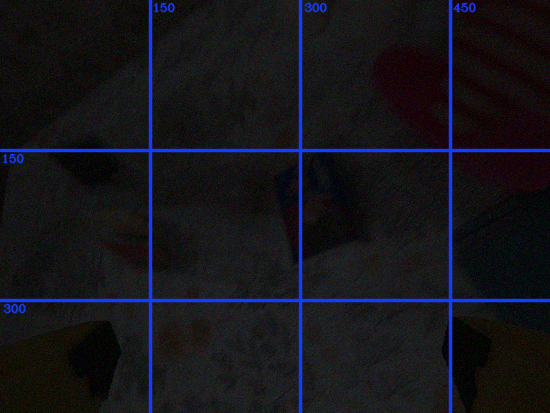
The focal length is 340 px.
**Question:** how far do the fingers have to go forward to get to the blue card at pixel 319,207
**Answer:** Depth-wise, along the approach, the blue card at pixel 319,207 lies in front of the fingers by 14.7 cm.

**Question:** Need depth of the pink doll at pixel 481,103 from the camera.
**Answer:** Seen from the camera, the pink doll at pixel 481,103 lies at a depth of 17.0 cm.

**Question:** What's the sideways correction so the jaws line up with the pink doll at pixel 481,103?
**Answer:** Centering the tool tip on the pink doll at pixel 481,103 calls for a sideways translation of 10.4 cm to the right.

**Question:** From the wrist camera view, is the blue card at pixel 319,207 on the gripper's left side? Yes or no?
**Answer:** no

